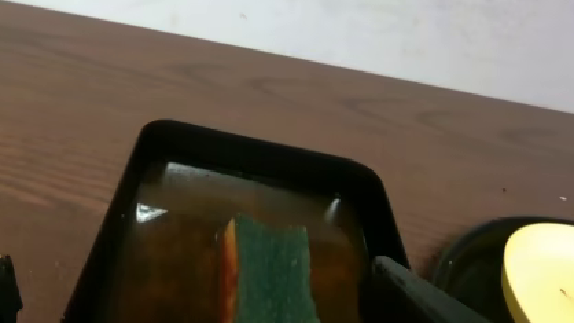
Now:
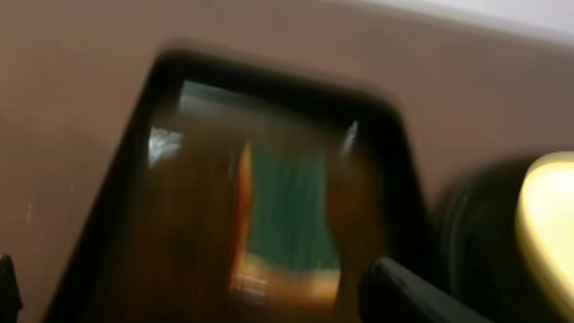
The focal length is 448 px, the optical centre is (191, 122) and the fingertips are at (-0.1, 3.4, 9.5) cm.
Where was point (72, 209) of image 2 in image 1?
[57, 285]
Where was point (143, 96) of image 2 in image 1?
[129, 169]
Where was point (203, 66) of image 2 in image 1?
[187, 135]
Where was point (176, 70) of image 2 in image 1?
[161, 140]
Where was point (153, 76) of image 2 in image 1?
[138, 146]
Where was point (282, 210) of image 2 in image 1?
[268, 281]
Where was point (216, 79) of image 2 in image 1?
[200, 149]
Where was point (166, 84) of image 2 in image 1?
[152, 157]
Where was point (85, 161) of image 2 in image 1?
[72, 236]
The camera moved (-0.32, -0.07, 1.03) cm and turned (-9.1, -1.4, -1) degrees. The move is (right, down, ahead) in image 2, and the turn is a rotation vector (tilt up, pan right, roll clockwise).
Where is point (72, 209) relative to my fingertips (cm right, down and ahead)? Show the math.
Same point in image 1: (57, 285)
Lens distortion: small
Corrected for the turn = (57, 285) rotated by (9.1, 1.4, 1) degrees = (72, 205)
Parallax in y = 205 − 209 = -4 px, too small to triangulate
Depth ≈ 26.6 cm
Right of the camera = (x − centre x) × depth ÷ focal length = (72 − 191) × 26.6 ÷ 448 = -7.1 cm
Down from the camera = (y − centre y) × depth ÷ focal length = (209 − 122) × 26.6 ÷ 448 = 5.2 cm
From the fingertips = (right, down, depth) − fingertips = (-7.1, 5.2, 26.6) − (-0.1, 3.4, 9.5) = (-7.0, 1.8, 17.1) cm
Between the fingers? no
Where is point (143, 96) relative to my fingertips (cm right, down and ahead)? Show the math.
Same point in image 1: (129, 169)
Lens distortion: small
Corrected for the turn = (129, 169) rotated by (9.1, 1.4, 1) degrees = (140, 97)
Parallax in x = 140 − 143 = -3 px, too small to triangulate
Depth ≈ 31.1 cm
Right of the camera = (x − centre x) × depth ÷ focal length = (143 − 191) × 31.1 ÷ 448 = -3.3 cm
Down from the camera = (y − centre y) × depth ÷ focal length = (96 − 122) × 31.1 ÷ 448 = -1.8 cm
From the fingertips = (right, down, depth) − fingertips = (-3.3, -1.8, 31.1) − (-0.1, 3.4, 9.5) = (-3.2, -5.2, 21.6) cm
Between the fingers? no
